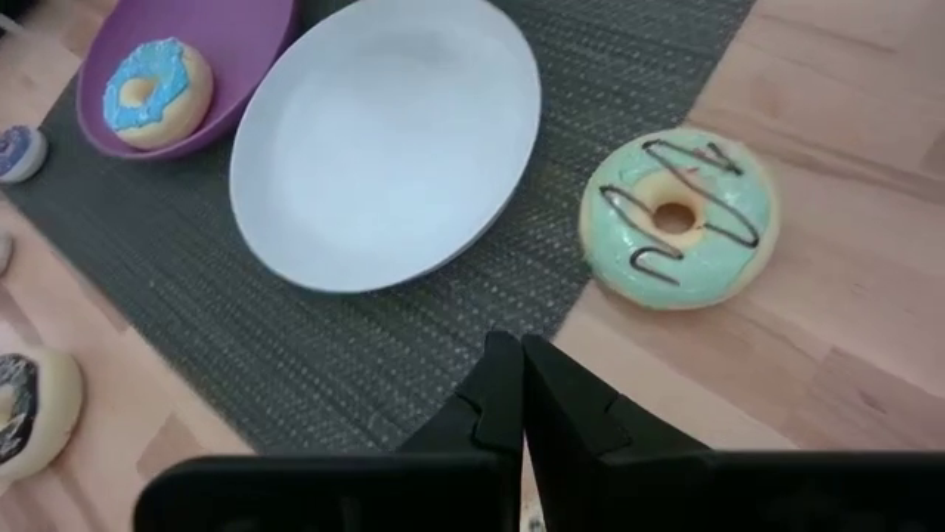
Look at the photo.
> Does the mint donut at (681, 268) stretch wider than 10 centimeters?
no
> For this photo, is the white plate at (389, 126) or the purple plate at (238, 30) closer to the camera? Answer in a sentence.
Of the white plate at (389, 126) and the purple plate at (238, 30), the shallower in depth is the white plate.
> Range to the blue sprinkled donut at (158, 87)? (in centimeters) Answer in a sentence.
Relative to the camera, the blue sprinkled donut at (158, 87) sits at a depth of 33.0 centimeters.
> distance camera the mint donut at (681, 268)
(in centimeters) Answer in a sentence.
From where the picture was taken, the mint donut at (681, 268) is about 19.8 centimeters away.
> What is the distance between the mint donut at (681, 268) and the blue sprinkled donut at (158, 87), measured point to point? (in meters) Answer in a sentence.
In the real scene, the mint donut at (681, 268) and the blue sprinkled donut at (158, 87) are separated by 0.354 meters, point to point.
